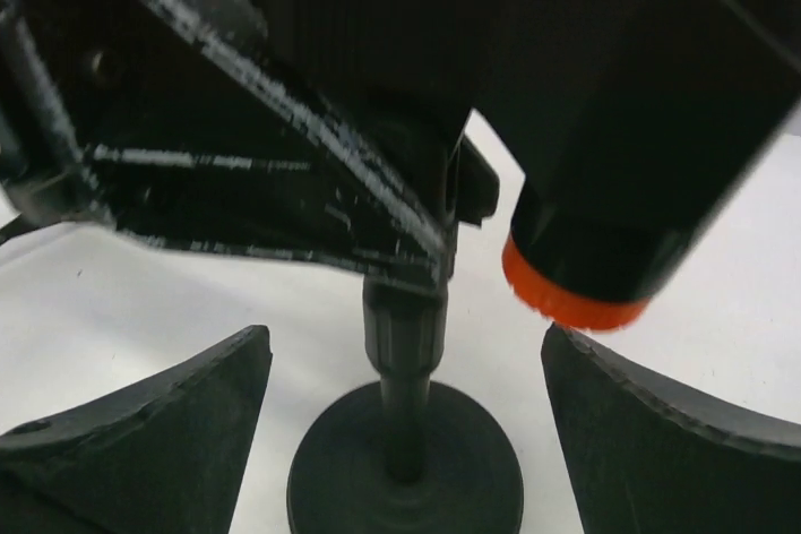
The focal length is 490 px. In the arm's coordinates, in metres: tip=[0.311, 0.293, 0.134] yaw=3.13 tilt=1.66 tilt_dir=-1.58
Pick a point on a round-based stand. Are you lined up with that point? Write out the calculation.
Round-based stand: pixel (352, 506)
Going straight down, the gripper lands at: (421, 462)
Offset right in the image ~ -0.031 m
Offset up in the image ~ -0.013 m
Image right, in the arm's axes = (cos(yaw), sin(yaw)) = (cos(3.13), sin(3.13)) = (-1.000, 0.012)
Image up, in the arm's axes = (-sin(yaw), cos(yaw)) = (-0.012, -1.000)
Move = offset right * image right + offset up * image up = -0.031 * (-1.000, 0.012) + (-0.013) * (-0.012, -1.000) = (0.031, 0.013) m
Goal = tip + move = (0.311, 0.293) + (0.031, 0.013) = (0.342, 0.306) m
Length of the move = sqrt(0.031**2 + 0.013**2) = 0.034 m
Lined up (within 0.02 m)? 0.034 >= 0.02, so no
